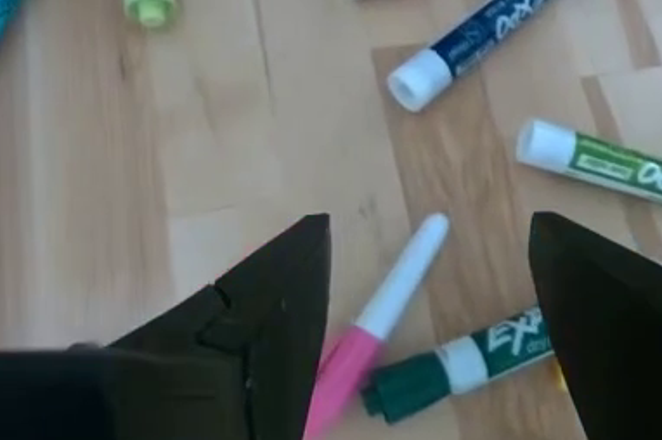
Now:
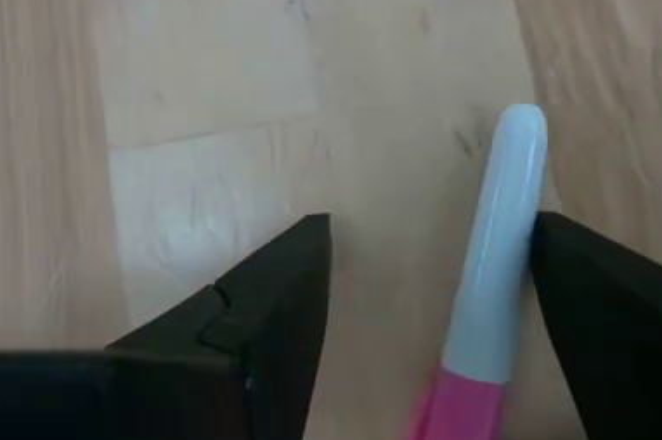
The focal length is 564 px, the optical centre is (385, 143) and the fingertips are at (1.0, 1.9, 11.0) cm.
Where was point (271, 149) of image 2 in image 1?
[259, 216]
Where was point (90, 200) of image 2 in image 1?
[156, 246]
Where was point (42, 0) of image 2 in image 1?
[129, 135]
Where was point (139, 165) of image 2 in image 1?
[185, 225]
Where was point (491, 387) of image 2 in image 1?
[376, 340]
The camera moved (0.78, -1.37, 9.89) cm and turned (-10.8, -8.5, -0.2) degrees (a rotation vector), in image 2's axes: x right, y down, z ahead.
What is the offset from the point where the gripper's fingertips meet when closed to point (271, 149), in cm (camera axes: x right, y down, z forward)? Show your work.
In image 1: (259, 216)
Lens distortion: small
Without the rotation = (259, 216) rotated by (10.8, 8.5, 0.2) degrees = (345, 108)
Parallax in x = 345 − 271 = 74 px
Pixels from centre = 345 − 385 = -40 px
Depth = (focal length × move right − pixels from centre × move ahead) / parallax = (564 × 0.78 − (-40) × 9.89) / 74 = (439.92 − (-395.6)) / 74 = 835.52 / 74 = 11.3 cm
Right of the camera = (x − centre x) × depth / focal length = (271 − 385) × 11.3 / 564 = -2.3 cm
Down from the camera = (y − centre y) × depth / focal length = (149 − 143) × 11.3 / 564 = 0.1 cm
From the fingertips = (right, down, depth) − fingertips = (-2.3, 0.1, 11.3) − (1.0, 1.9, 11.0) = (-3.3, -1.8, 0.3) cm
Between the fingers? maybe
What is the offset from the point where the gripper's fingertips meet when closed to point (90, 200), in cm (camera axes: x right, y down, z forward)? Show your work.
In image 1: (156, 246)
Lens distortion: small
Without the rotation = (156, 246) rotated by (10.8, 8.5, 0.2) degrees = (251, 136)
Parallax in x = 251 − 90 = 161 px
Pixels from centre = 251 − 385 = -134 px
Depth = (focal length × move right − pixels from centre × move ahead) / parallax = (564 × 0.78 − (-134) × 9.89) / 161 = (439.92 − (-1325.26)) / 161 = 1765.18 / 161 = 11.0 cm
Right of the camera = (x − centre x) × depth / focal length = (90 − 385) × 11.0 / 564 = -5.8 cm
Down from the camera = (y − centre y) × depth / focal length = (200 − 143) × 11.0 / 564 = 1.1 cm
From the fingertips = (right, down, depth) − fingertips = (-5.8, 1.1, 11.0) − (1.0, 1.9, 11.0) = (-6.8, -0.8, 0.0) cm
Between the fingers? no
